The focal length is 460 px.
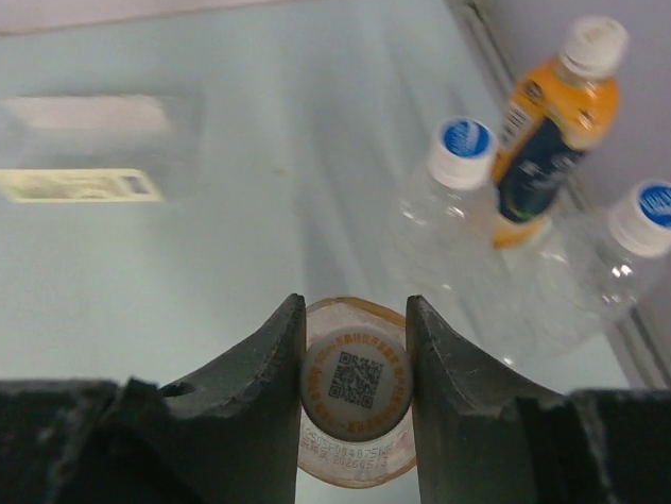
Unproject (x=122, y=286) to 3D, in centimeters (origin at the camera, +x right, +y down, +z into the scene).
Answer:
(-18.8, 3.1, 41.4)

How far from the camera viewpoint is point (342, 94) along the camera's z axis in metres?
0.52

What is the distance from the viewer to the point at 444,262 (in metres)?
0.28

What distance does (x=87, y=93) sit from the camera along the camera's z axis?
525mm

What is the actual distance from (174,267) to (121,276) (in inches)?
1.84

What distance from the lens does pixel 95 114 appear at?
1.407 feet

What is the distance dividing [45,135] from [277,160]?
0.25 meters

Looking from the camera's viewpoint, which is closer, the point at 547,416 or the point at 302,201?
the point at 547,416

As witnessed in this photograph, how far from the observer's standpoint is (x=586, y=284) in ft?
0.78

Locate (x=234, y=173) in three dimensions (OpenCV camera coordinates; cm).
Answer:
(-10.2, -7.9, 46.9)

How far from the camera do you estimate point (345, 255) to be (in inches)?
16.74

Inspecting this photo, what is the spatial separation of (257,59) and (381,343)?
50.8 centimetres

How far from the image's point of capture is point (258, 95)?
52.0 centimetres

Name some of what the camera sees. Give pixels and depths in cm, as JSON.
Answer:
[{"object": "white bottle cap", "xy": [356, 381], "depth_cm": 11.5}, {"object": "orange-drink bottle", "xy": [553, 123], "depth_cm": 29.0}, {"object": "brown-drink bottle", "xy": [356, 465], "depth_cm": 14.3}]

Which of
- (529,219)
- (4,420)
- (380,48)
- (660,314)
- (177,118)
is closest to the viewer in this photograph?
(4,420)

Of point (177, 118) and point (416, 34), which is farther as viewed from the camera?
point (416, 34)

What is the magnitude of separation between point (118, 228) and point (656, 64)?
1.658ft

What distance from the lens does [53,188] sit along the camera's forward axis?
0.42 meters
